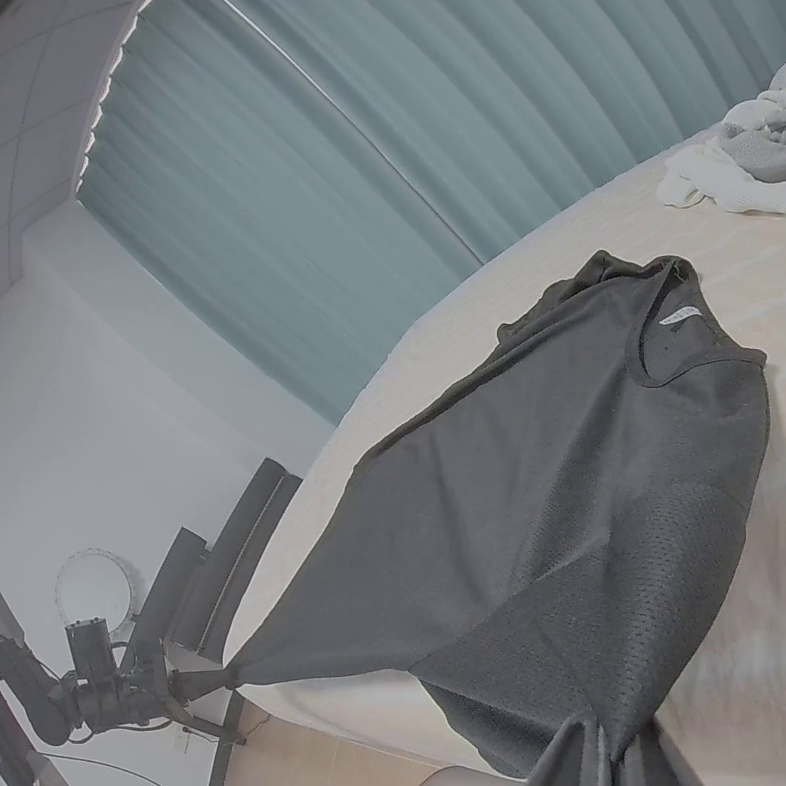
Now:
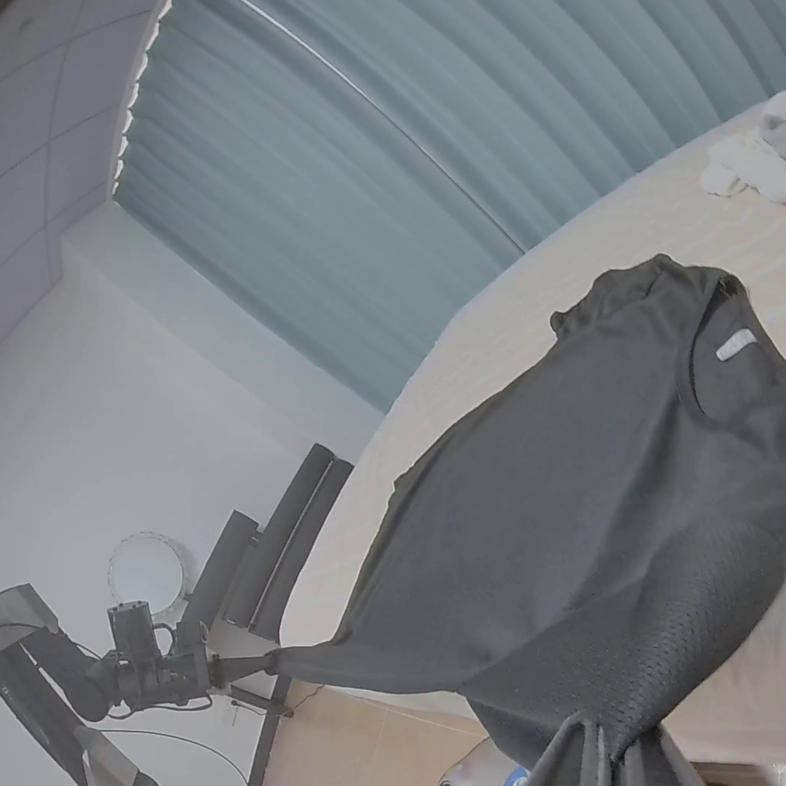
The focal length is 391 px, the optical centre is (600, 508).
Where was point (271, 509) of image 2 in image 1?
[220, 526]
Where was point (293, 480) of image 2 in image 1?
[243, 496]
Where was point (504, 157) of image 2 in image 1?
[466, 168]
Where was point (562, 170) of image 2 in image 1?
[524, 183]
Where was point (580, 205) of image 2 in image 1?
[540, 219]
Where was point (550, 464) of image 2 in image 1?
[487, 485]
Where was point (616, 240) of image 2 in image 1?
[571, 252]
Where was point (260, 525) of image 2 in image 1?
[209, 543]
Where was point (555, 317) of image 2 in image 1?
[503, 328]
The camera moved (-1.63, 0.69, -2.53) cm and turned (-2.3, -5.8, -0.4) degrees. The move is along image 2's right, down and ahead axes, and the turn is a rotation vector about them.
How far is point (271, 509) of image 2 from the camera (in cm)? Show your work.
Same point in image 1: (220, 526)
Lens distortion: too large to triangulate
Depth by eye ≈ 188.9 cm
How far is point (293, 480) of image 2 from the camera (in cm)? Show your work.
Same point in image 1: (243, 496)
Lens distortion: too large to triangulate
Depth by eye ≈ 195.3 cm
